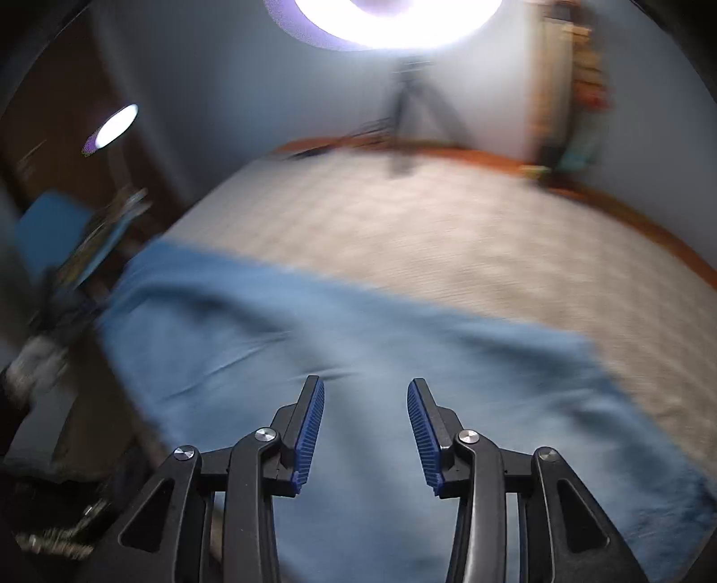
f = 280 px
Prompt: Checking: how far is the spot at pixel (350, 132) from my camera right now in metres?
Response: Around 0.528 m.

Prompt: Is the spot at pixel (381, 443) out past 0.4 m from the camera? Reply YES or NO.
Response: NO

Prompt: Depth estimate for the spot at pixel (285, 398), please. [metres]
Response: Depth: 0.198 m.

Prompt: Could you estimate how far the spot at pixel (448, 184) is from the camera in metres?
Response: 0.335 m, roughly.

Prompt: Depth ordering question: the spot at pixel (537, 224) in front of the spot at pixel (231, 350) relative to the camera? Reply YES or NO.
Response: NO

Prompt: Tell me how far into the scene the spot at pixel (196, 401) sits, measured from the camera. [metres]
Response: About 0.202 m from the camera.

